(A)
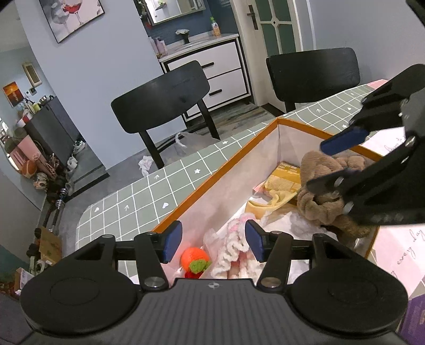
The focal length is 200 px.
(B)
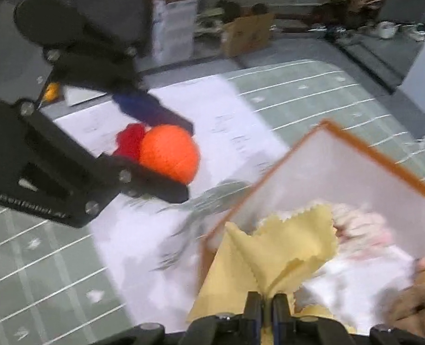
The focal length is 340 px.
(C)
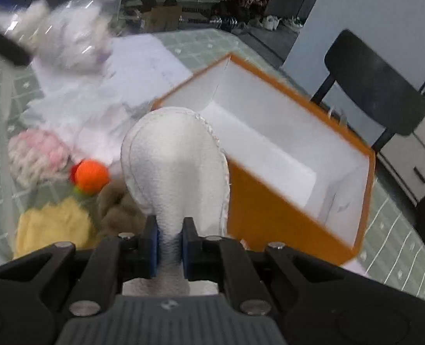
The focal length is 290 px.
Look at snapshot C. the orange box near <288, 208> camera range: 30.7 cm
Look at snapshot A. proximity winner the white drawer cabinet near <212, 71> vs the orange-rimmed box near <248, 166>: the orange-rimmed box
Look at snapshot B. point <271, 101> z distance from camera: 56.3 cm
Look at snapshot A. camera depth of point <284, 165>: 35.1 cm
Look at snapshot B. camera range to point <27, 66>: 15.4 cm
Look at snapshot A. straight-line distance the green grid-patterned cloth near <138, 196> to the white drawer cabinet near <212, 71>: 164.2 cm
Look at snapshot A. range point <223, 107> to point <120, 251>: 221.6 cm
